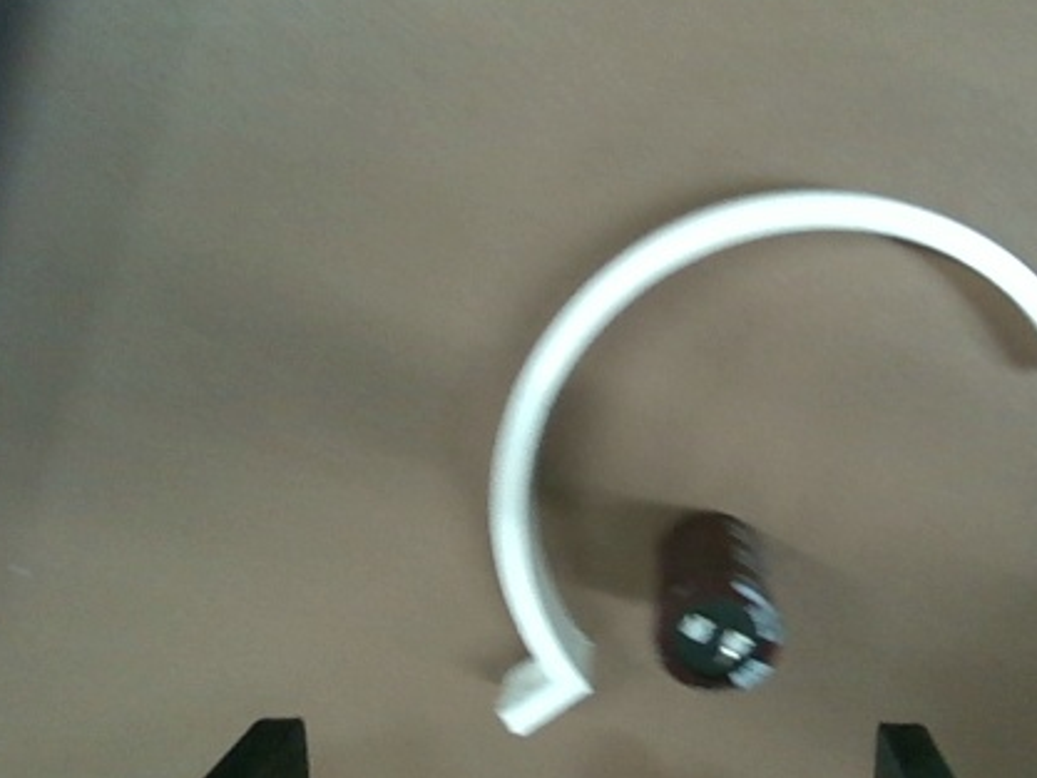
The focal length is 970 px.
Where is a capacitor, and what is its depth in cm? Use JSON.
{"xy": [719, 627], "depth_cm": 22.2}
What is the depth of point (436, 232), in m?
0.249
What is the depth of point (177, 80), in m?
0.240
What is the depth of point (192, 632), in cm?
28.0
